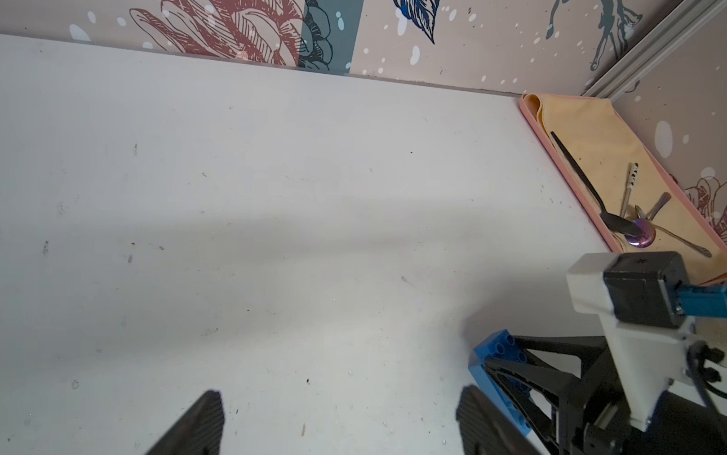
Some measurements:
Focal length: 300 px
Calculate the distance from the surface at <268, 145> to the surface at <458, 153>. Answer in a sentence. My estimate is 27.9 cm.
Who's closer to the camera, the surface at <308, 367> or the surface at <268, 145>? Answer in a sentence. The surface at <308, 367> is closest.
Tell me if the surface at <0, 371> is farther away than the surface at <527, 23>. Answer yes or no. no
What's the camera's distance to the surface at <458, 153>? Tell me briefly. 46.6 cm from the camera.
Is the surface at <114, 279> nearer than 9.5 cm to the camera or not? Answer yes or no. no
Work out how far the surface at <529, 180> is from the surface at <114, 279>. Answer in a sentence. It's about 53.9 cm.
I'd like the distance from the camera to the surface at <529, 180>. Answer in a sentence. I'd estimate 49.2 cm.
